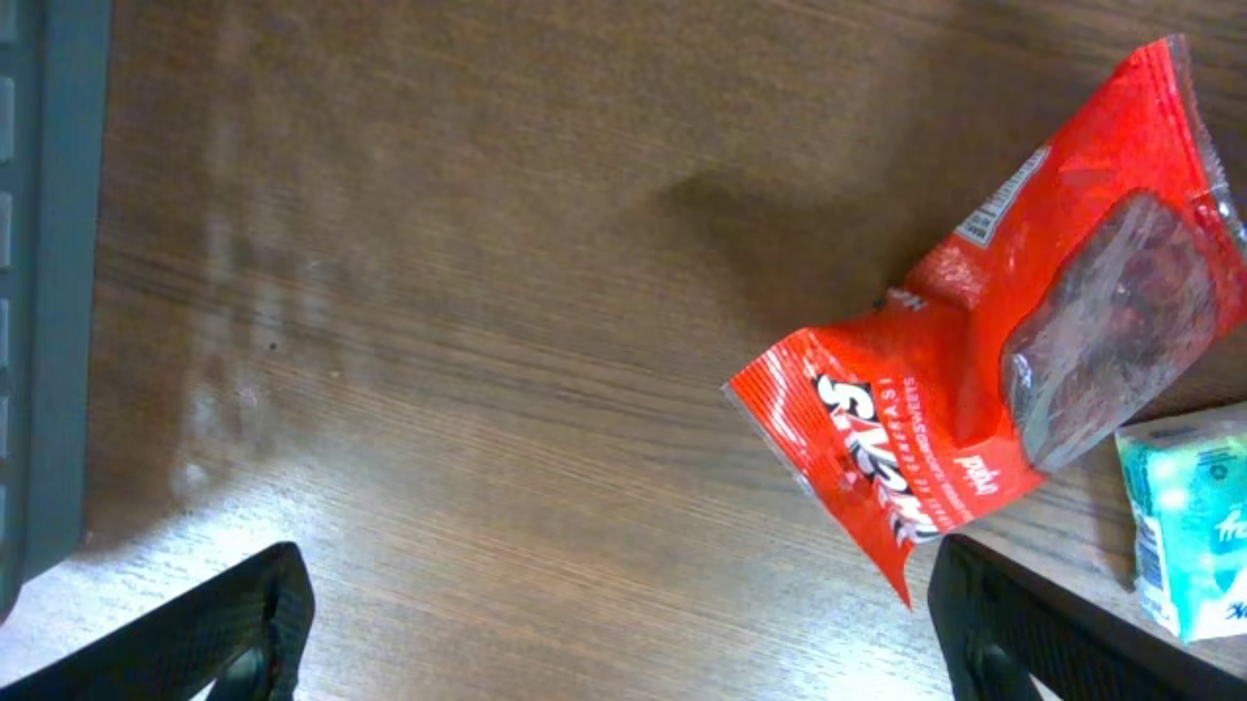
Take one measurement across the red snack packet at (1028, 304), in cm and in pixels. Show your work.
Real size: about 7.5 cm
Opposite edges: (962, 224), (1123, 419)
Apparent size = sqrt((1123 - 962)^2 + (419 - 224)^2) = 253 px
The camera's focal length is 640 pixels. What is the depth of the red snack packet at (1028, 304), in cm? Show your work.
Distance from the camera = focal length * real size / apparent size = 640 * 7.5 / 253 = 19.0 cm
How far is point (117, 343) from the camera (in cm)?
26.9
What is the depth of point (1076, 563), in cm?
24.3
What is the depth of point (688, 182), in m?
0.228
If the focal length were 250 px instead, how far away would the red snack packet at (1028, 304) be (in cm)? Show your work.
Distance from the camera = focal length * real size / apparent size = 250 * 7.5 / 253 = 7.4 cm
